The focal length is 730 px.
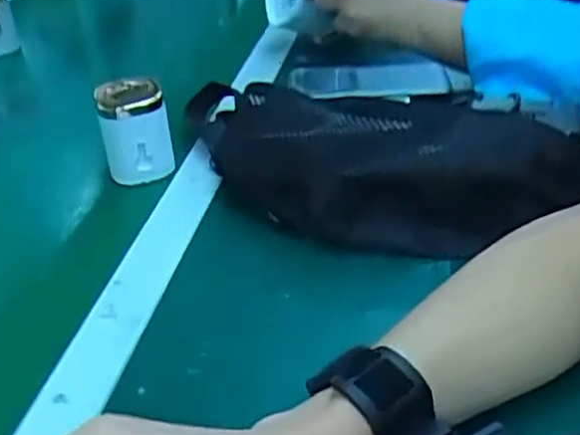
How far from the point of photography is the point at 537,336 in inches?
14.71

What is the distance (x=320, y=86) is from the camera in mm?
588

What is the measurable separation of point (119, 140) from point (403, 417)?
0.34 meters

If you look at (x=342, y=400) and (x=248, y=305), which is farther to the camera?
(x=248, y=305)

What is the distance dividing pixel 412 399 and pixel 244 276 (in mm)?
175

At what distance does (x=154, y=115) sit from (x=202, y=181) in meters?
0.07

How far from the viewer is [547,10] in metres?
0.65

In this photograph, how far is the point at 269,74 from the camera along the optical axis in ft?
2.67

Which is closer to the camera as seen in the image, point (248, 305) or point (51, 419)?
point (51, 419)

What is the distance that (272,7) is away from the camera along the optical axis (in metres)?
0.69

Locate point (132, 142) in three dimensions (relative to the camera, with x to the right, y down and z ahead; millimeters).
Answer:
(-126, -60, 574)

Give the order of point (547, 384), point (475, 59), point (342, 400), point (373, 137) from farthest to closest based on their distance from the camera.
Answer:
point (475, 59), point (373, 137), point (547, 384), point (342, 400)

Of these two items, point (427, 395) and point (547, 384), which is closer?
point (427, 395)

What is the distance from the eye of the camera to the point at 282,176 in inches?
20.60

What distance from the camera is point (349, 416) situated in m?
0.32

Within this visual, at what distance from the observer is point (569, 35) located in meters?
0.62

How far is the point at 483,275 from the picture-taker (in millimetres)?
384

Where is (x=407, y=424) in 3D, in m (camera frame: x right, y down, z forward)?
(0.053, 0.093, 0.332)

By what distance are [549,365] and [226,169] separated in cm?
28.8

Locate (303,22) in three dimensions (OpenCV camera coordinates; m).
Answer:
(0.013, -0.192, 0.717)

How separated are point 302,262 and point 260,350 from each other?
73 millimetres

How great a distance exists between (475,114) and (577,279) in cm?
15.5

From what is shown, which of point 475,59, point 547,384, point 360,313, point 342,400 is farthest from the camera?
point 475,59
